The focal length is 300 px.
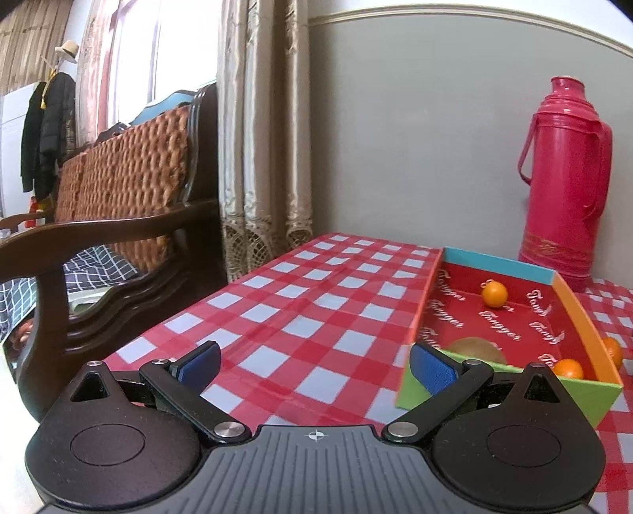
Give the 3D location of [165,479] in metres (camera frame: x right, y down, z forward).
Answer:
(-0.028, 0.039, 0.040)

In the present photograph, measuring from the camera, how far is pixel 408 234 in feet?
2.020

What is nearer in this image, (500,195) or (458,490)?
(458,490)

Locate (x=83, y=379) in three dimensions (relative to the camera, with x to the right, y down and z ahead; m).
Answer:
(-0.076, 0.034, 0.069)

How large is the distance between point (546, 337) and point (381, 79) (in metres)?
0.576

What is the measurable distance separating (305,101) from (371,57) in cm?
18.4

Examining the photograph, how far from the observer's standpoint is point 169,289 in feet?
2.120

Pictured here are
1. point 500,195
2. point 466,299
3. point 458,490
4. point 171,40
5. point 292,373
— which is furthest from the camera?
point 171,40

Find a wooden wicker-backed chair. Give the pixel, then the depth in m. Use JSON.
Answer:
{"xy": [119, 222], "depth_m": 0.462}

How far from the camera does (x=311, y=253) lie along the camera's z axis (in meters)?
0.507

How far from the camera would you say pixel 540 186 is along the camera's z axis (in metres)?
0.360

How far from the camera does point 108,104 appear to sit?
122.1 centimetres

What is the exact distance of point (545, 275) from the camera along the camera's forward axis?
29.8 cm

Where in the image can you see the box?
(586, 336)

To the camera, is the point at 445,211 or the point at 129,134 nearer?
the point at 445,211

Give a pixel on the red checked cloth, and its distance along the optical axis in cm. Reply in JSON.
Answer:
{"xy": [297, 308], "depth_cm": 32.5}

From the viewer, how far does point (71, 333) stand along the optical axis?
1.408 feet

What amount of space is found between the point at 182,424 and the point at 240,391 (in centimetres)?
15.9

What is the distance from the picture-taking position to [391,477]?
4.6 centimetres

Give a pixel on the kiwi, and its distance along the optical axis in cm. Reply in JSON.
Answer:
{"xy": [477, 350], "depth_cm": 18.0}

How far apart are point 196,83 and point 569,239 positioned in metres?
1.226
